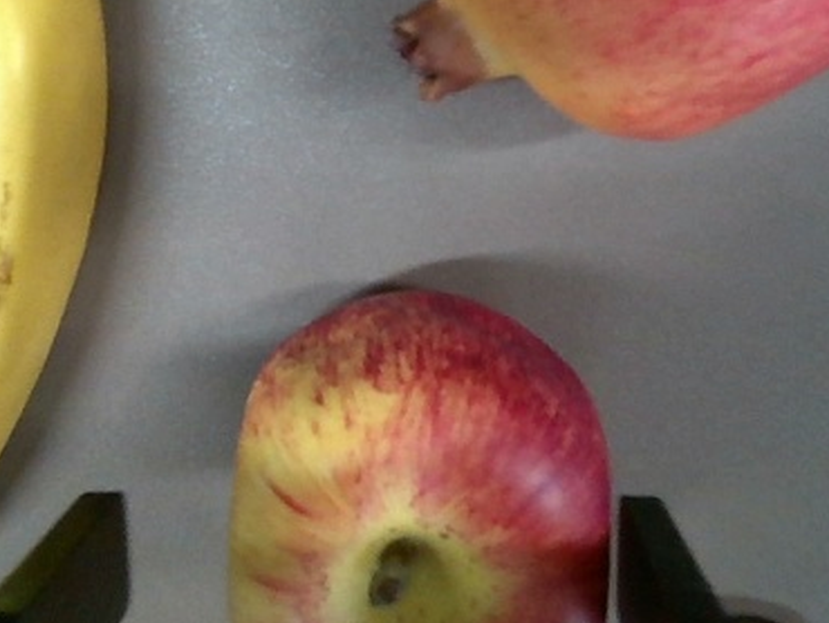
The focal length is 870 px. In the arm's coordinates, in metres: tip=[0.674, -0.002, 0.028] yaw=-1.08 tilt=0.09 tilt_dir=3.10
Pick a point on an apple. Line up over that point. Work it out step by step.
Apple: pixel (422, 512)
Spot straight below the gripper: (371, 546)
Gap right in the image ≈ 0.011 m
Gap up in the image ≈ 0.023 m
Image right, in the arm's axes = (cos(yaw), sin(yaw)) = (cos(-1.08), sin(-1.08)) = (0.471, -0.882)
Image up, in the arm's axes = (-sin(yaw), cos(yaw)) = (0.882, 0.471)
Move = gap right * image right + gap up * image up = 0.011 * (0.471, -0.882) + 0.023 * (0.882, 0.471) = (0.025, 0.001) m
New position = tip + move = (0.674, -0.002) + (0.025, 0.001) = (0.699, -0.001) m
Distance to move = sqrt(0.025^2 + 0.001^2) = 0.025 m
Lined up already (within 0.02 m)? 0.025 >= 0.02, so no
